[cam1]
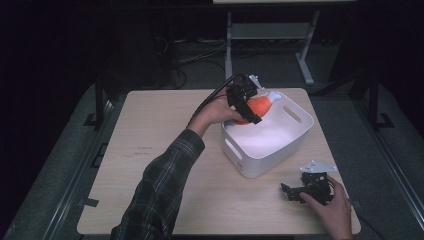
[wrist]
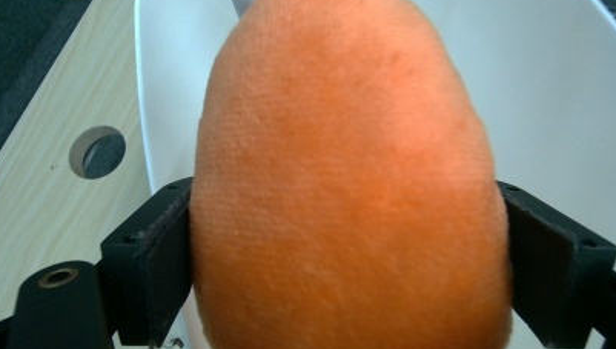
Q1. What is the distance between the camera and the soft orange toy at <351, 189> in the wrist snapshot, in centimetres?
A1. approx. 6.1 cm

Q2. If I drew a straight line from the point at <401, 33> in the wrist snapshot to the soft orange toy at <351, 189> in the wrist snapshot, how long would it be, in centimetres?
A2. approx. 3.5 cm

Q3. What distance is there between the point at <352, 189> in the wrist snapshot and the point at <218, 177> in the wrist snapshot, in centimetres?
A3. approx. 2.8 cm

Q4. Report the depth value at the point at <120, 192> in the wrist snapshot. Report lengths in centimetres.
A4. approx. 27.3 cm

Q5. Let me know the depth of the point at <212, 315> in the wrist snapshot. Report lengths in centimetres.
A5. approx. 7.0 cm

